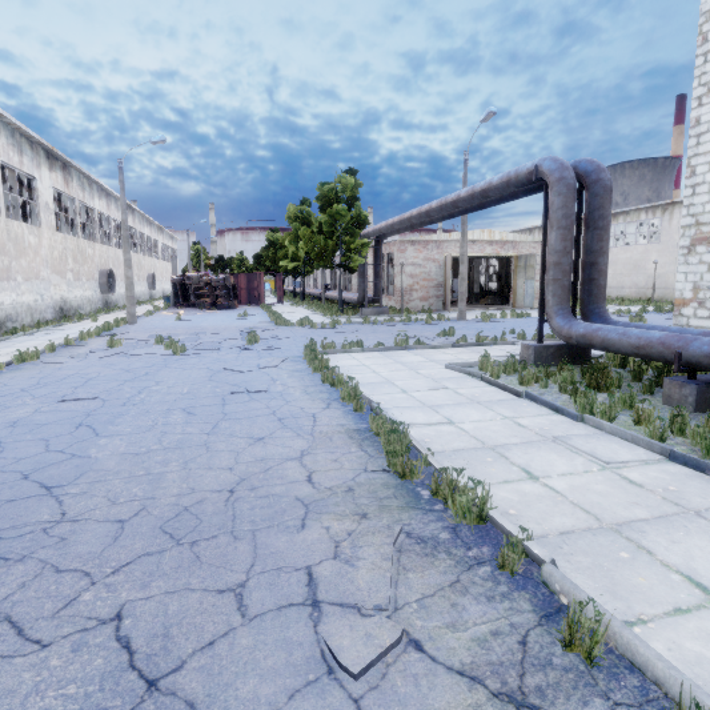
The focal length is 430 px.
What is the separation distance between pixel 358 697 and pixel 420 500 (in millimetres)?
2292

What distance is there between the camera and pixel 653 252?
3568 cm

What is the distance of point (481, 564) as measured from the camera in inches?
145

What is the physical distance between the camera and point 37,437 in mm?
6394

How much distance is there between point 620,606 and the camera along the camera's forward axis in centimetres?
324

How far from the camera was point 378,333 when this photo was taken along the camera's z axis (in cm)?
1860

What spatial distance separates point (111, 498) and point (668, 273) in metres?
41.4

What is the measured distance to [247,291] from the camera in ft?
132

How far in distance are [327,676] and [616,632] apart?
6.02ft

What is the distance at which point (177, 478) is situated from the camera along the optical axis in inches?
201

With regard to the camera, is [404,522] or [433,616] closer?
[433,616]

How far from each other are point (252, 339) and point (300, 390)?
6.93m

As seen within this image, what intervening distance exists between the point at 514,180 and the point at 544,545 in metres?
10.4

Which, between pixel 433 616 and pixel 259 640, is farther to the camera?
pixel 433 616

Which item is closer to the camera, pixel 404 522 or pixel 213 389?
pixel 404 522

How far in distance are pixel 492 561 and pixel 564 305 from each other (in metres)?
8.45

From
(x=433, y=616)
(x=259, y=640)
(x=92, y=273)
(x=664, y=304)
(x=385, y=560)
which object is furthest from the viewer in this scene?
(x=664, y=304)

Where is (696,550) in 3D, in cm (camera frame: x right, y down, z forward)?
(291, 167, 390)

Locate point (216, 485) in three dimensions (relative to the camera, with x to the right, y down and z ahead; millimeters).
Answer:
(-1618, 1504, 4947)

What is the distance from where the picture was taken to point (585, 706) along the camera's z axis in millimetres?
2511

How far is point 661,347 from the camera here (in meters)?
8.05

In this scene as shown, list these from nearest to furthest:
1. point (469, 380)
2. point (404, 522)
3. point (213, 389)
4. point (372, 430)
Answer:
point (404, 522)
point (372, 430)
point (213, 389)
point (469, 380)

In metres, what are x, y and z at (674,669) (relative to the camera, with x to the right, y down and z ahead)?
(1.79, 1.76, 2.59)
